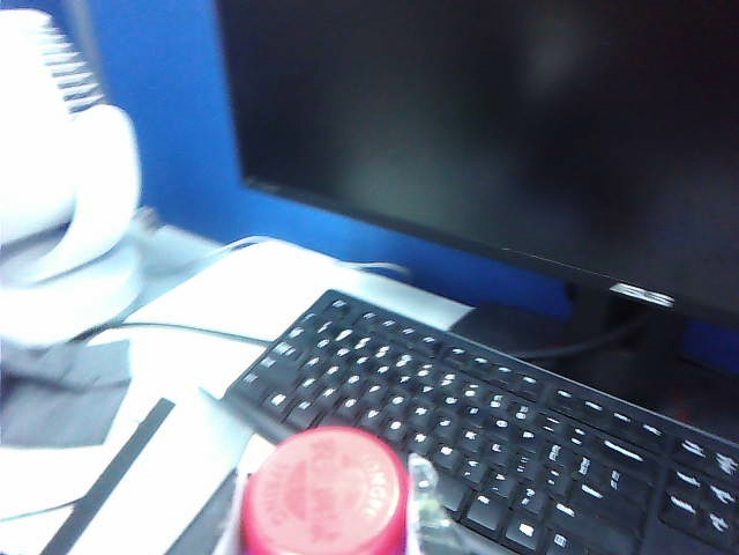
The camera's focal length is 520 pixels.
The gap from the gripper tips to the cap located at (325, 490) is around 10 millimeters.
